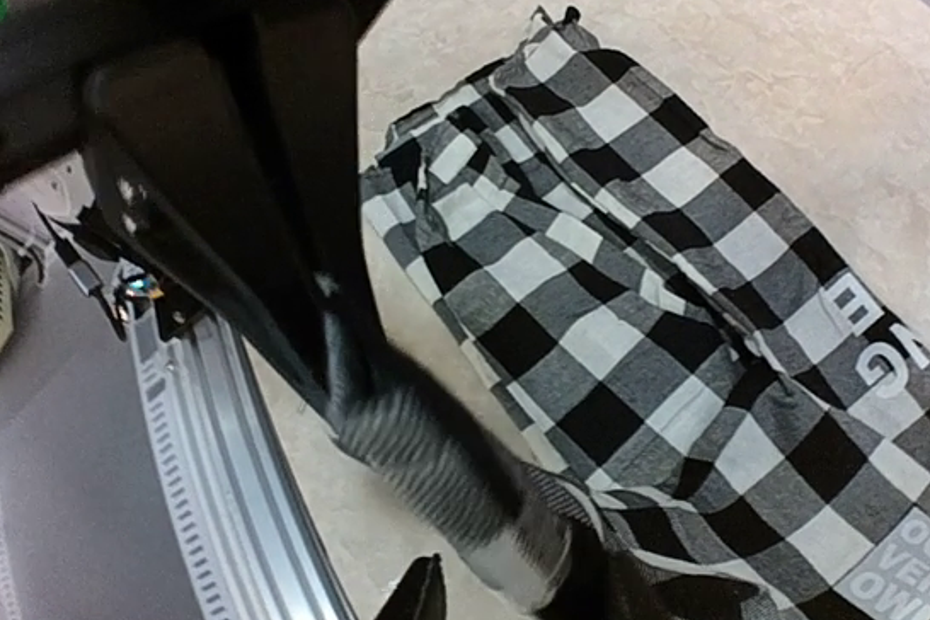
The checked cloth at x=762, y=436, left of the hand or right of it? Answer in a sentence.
For alignment with the checked cloth at x=762, y=436, the direction of travel is right.

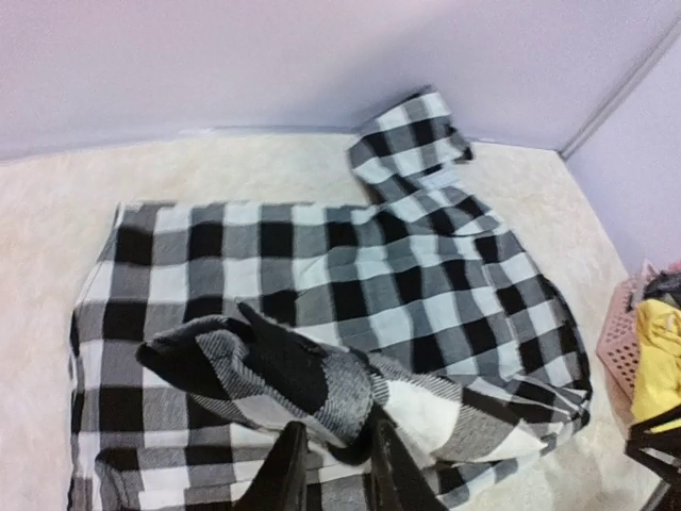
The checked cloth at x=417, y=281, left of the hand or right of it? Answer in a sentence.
For alignment with the checked cloth at x=417, y=281, the direction of travel is right.

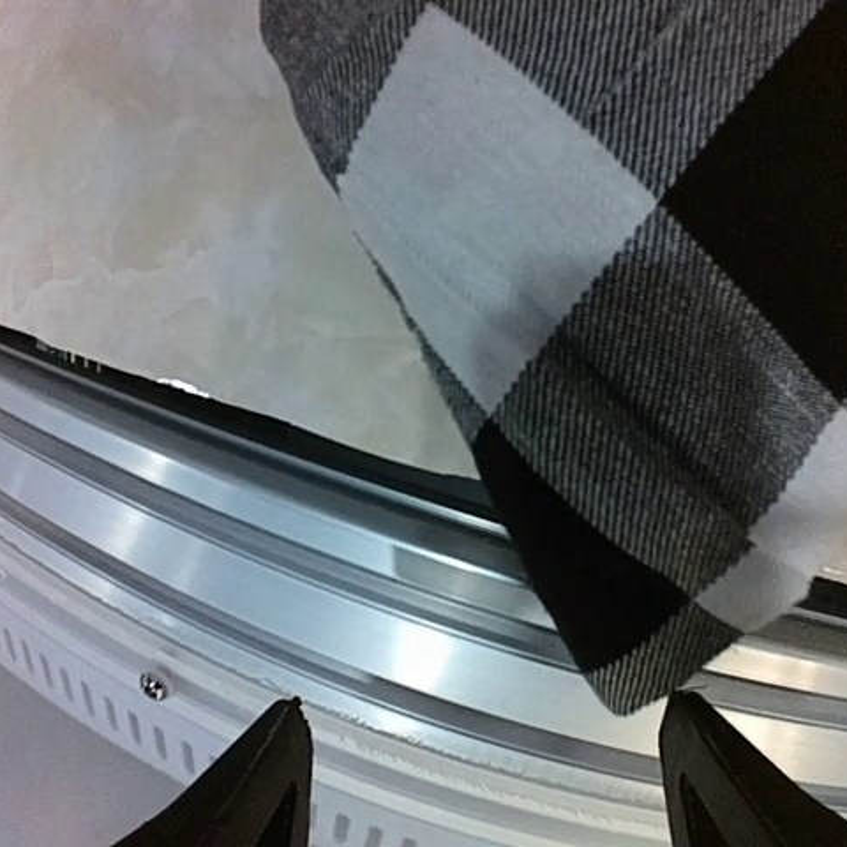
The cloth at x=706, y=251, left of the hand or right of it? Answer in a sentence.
For alignment with the cloth at x=706, y=251, the direction of travel is right.

